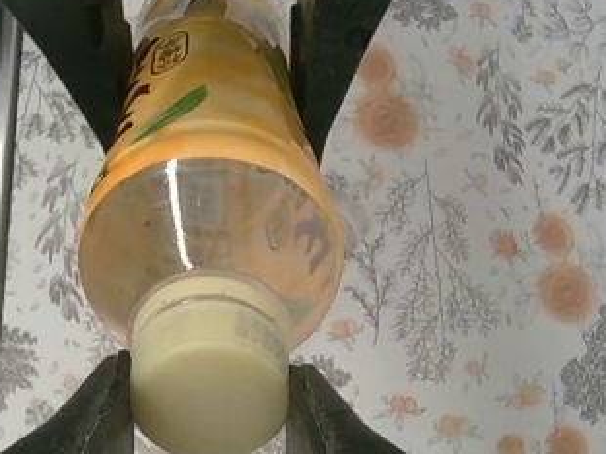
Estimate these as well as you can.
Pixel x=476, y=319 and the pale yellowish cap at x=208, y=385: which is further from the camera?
Pixel x=476, y=319 is more distant.
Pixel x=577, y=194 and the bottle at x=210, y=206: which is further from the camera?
Pixel x=577, y=194 is more distant.
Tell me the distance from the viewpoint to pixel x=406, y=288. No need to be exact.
Estimated at 0.52 metres.
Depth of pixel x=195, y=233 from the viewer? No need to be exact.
I'd estimate 0.15 metres.
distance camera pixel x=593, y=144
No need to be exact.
Approximately 0.59 metres.
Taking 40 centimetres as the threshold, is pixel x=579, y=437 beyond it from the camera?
yes
